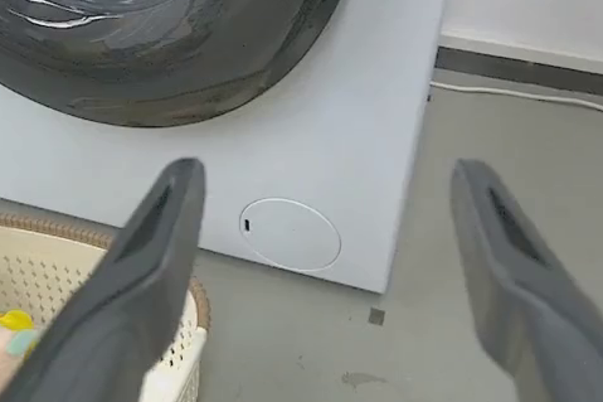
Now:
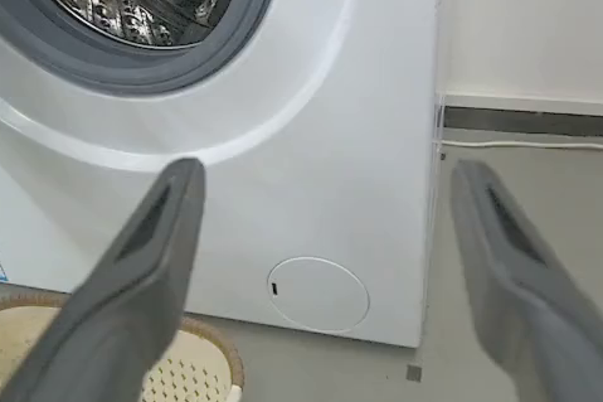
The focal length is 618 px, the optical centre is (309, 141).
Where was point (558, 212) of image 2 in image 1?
[536, 167]
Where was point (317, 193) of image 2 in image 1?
[301, 138]
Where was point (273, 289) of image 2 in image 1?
[246, 225]
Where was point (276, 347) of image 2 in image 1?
[244, 279]
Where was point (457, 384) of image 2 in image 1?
[418, 332]
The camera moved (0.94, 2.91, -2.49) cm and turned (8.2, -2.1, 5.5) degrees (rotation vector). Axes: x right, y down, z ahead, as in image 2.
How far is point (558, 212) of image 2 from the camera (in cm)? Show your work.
In image 1: (536, 167)
Lens distortion: small
With the camera's turn undone = (536, 167) rotated by (-8.2, 2.1, -5.5) degrees = (571, 234)
Shift in y = 234 - 212 = 22 px
Pixels from centre = 234 - 141 = 93 px
Depth = (focal length * move down - pixels from centre * move ahead) / shift = (618 * 2.91 - 93 * (-2.49)) / 22 = (1798.38 - (-231.57)) / 22 = 2029.95 / 22 = 92.3 cm
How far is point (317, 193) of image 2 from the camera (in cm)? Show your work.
In image 1: (301, 138)
Lens distortion: small
With the camera's turn undone = (301, 138) rotated by (-8.2, 2.1, -5.5) degrees = (328, 227)
Shift in y = 227 - 193 = 34 px
Pixels from centre = 227 - 141 = 86 px
Depth = (focal length * move down - pixels from centre * move ahead) / shift = (618 * 2.91 - 86 * (-2.49)) / 34 = (1798.38 - (-214.14)) / 34 = 2012.52 / 34 = 59.2 cm
